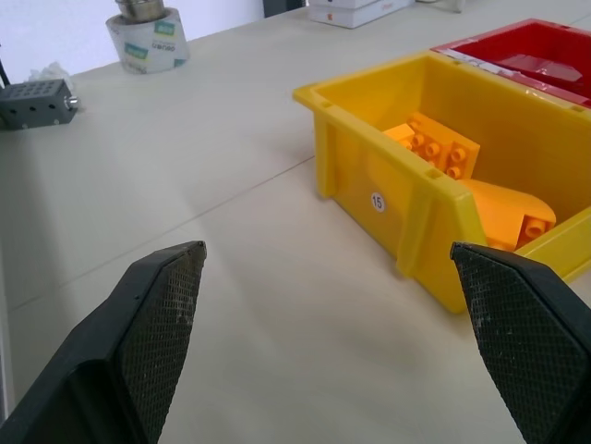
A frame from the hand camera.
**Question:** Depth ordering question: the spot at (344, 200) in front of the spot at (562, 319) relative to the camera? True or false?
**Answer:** False

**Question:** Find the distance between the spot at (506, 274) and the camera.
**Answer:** 7.7 centimetres

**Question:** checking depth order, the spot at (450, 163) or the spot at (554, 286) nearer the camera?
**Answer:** The spot at (554, 286)

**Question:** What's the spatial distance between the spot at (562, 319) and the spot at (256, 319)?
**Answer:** 14.7 centimetres

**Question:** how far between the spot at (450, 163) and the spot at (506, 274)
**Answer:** 20.1 centimetres

